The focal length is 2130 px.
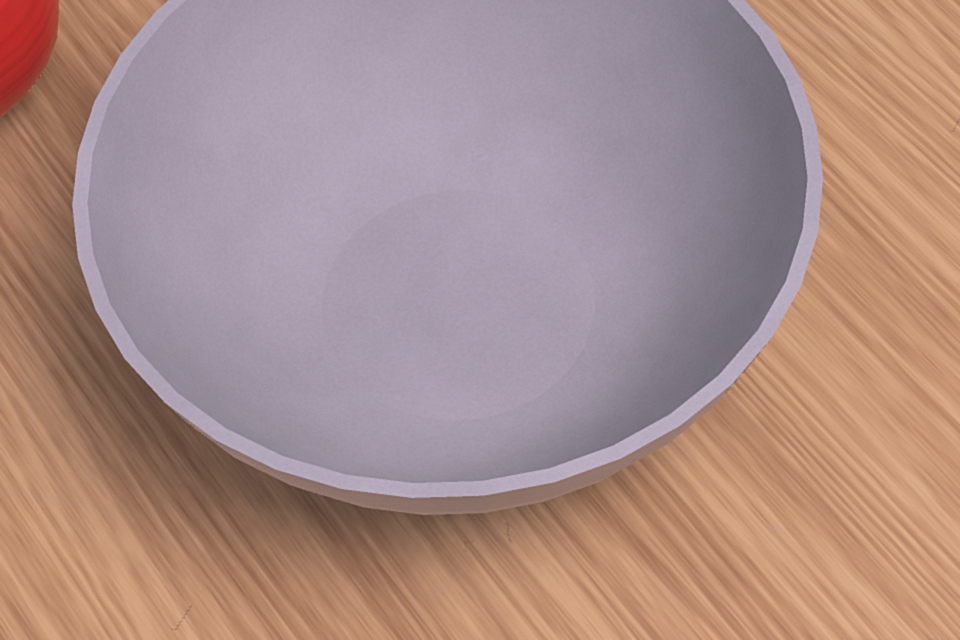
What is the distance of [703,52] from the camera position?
1.497ft

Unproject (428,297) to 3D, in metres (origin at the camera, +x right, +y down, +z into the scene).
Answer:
(-0.011, -0.005, 0.468)

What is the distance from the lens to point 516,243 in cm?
47.4

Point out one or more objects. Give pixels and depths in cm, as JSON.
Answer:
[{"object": "bowl", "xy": [446, 232], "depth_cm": 47.7}]

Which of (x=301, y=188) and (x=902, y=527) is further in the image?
(x=301, y=188)

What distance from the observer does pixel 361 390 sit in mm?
456

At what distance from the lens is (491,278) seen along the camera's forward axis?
470mm

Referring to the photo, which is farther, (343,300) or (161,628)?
(343,300)

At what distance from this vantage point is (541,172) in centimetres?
48.3

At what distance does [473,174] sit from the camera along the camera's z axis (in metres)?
0.484

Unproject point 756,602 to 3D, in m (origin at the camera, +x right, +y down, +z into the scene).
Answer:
(0.056, 0.057, 0.430)

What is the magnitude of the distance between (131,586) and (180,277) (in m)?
0.065

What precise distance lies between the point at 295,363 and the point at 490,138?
0.234 feet

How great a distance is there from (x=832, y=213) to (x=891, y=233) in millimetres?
14

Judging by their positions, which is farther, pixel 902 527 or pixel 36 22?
pixel 36 22

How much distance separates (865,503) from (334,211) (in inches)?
5.29

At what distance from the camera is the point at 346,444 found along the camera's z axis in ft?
1.451

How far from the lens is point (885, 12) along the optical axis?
1.676ft
